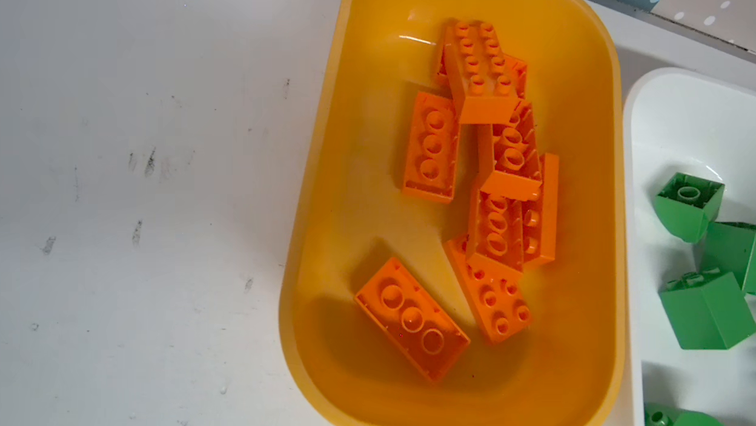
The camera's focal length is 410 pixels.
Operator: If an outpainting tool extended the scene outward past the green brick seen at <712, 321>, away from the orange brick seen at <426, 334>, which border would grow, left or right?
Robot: right
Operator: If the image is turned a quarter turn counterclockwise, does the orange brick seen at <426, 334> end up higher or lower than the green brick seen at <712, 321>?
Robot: lower
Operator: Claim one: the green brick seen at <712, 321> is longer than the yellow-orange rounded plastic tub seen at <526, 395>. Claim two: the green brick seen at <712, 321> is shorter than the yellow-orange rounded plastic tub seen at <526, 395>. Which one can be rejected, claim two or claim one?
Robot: claim one
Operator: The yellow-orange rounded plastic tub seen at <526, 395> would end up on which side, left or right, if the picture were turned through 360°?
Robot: right
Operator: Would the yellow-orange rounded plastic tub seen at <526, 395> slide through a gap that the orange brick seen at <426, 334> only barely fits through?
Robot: no
